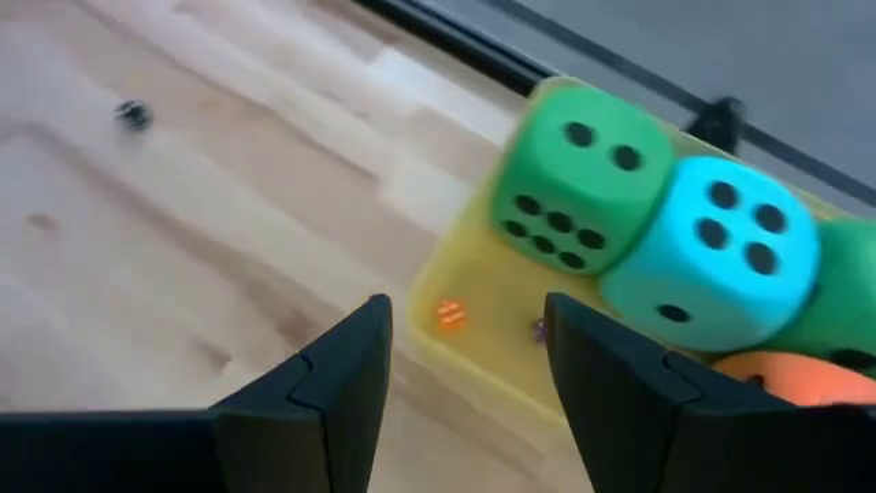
Along the camera axes (x forward, y left, z up), how far is the small blue die from the camera in each direction? Give signed values in mm.
=> (214, -131, -20)
